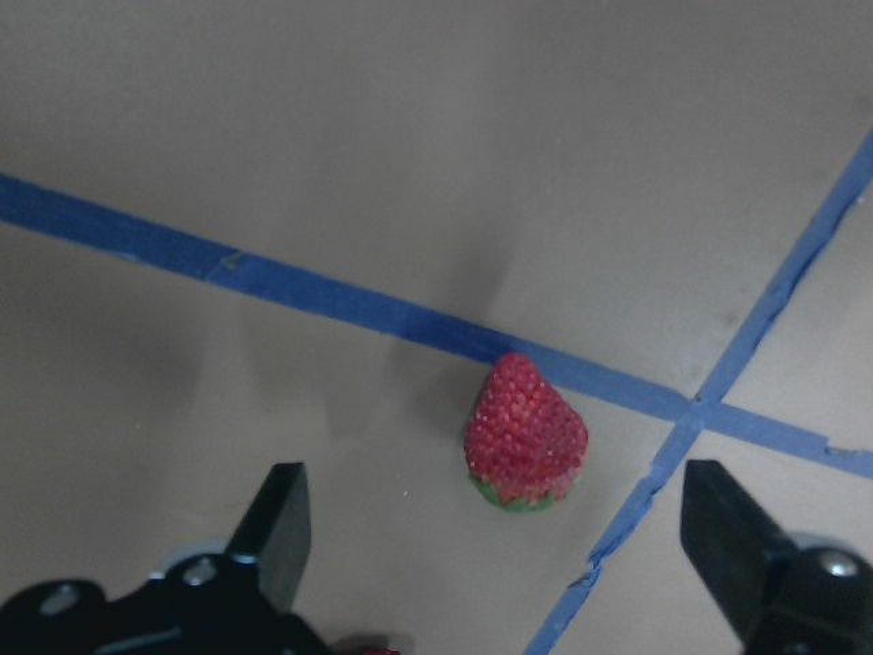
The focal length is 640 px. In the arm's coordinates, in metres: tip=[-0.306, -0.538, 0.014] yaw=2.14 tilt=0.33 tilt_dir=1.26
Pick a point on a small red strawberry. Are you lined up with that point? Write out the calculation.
Small red strawberry: at (525, 446)
Spot straight below the gripper: (493, 480)
Gap right in the image ≈ 0.007 m
Gap up in the image ≈ 0.011 m
Image right, in the arm's axes = (cos(yaw), sin(yaw)) = (cos(2.14), sin(2.14)) = (-0.539, 0.842)
Image up, in the arm's axes = (-sin(yaw), cos(yaw)) = (-0.842, -0.539)
Move = gap right * image right + gap up * image up = 0.007 * (-0.539, 0.842) + 0.011 * (-0.842, -0.539) = (-0.013, 0.000) m
Target = tip + move = (-0.306, -0.538) + (-0.013, 0.000) = (-0.319, -0.538) m
Length of the move = sqrt((-0.013)^2 + 0.000^2) = 0.013 m
Lined up (within 0.02 m)? 0.013 < 0.02, so yes
